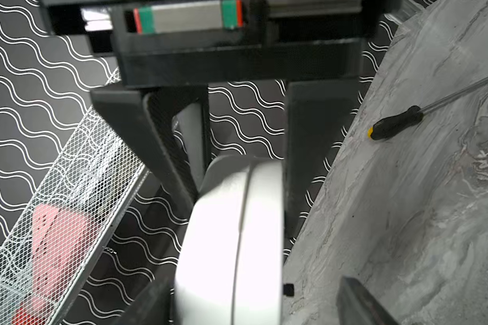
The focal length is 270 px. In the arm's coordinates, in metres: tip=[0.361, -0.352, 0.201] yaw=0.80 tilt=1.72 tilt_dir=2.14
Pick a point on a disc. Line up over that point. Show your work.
Disc: pixel (232, 267)
Going straight down, the gripper lands at: (256, 294)
Error right in the picture ≈ 0.005 m (measured in the arm's xy plane; from this camera angle, the point appears left of the landing spot)
Error up in the picture ≈ -0.001 m
Picture right, in the arm's axes = (cos(yaw), sin(yaw)) = (cos(0.80), sin(0.80)) = (0.697, 0.717)
Picture up, in the arm's axes = (-sin(yaw), cos(yaw)) = (-0.717, 0.697)
Move = error right × picture right + error up × picture up = 0.005 × (0.697, 0.717) + (-0.001) × (-0.717, 0.697) = (0.004, 0.003) m
Goal = tip + move = (0.361, -0.352) + (0.004, 0.003) = (0.365, -0.349) m
Length of the move = √(0.004² + 0.003²) = 0.005 m
Lined up already (within 0.02 m)? 0.005 < 0.02, so yes
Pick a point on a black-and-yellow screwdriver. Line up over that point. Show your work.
Black-and-yellow screwdriver: pixel (396, 121)
Going straight down, the gripper lands at: (256, 294)
Error right in the picture ≈ 0.135 m
Error up in the picture ≈ 0.304 m
Picture right, in the arm's axes = (cos(yaw), sin(yaw)) = (cos(0.80), sin(0.80)) = (0.697, 0.717)
Picture up, in the arm's axes = (-sin(yaw), cos(yaw)) = (-0.717, 0.697)
Move = error right × picture right + error up × picture up = 0.135 × (0.697, 0.717) + 0.304 × (-0.717, 0.697) = (-0.124, 0.309) m
Goal = tip + move = (0.361, -0.352) + (-0.124, 0.309) = (0.237, -0.043) m
Length of the move = √((-0.124)² + 0.309²) = 0.333 m
Lined up already (within 0.02 m)? 0.333 ≥ 0.02, so no
